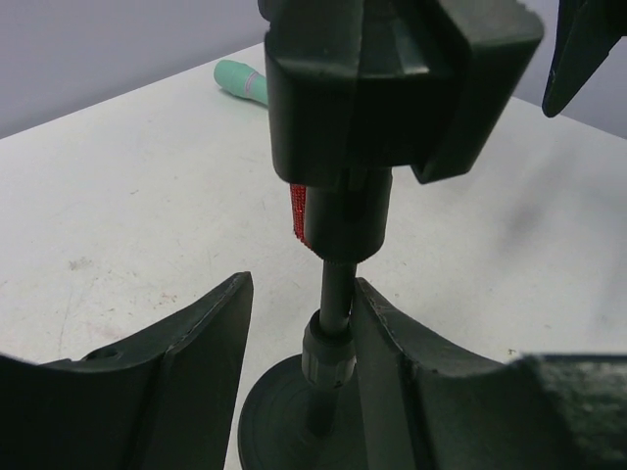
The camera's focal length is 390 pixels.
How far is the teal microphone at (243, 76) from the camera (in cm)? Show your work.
Actual size ~ 4.6 cm
Opposite edges: (237, 96), (247, 64)
Size in the image = sqrt((247 - 237)**2 + (96 - 64)**2) = 34 px
Depth = focal length * actual size / size in the image = 390 * 4.6 / 34 = 52.8 cm
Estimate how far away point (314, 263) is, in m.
0.365
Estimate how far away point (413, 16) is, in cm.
6.0
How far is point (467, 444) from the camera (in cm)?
4.5
